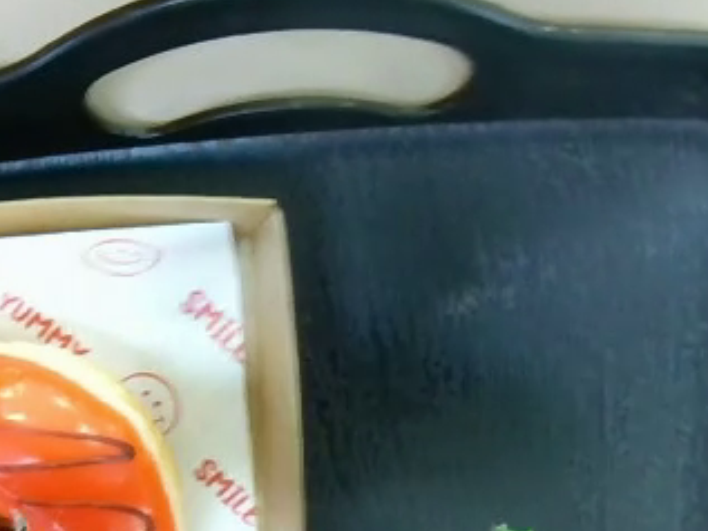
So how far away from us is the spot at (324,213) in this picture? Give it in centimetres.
From the lens, the spot at (324,213) is about 19.3 centimetres away.
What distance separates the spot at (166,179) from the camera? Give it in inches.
The camera sees the spot at (166,179) at a depth of 7.5 inches.
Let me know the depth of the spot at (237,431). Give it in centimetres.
Along the camera's viewing axis, the spot at (237,431) is 18.9 centimetres out.
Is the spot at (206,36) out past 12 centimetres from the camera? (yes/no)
yes
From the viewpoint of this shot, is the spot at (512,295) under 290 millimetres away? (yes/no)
yes
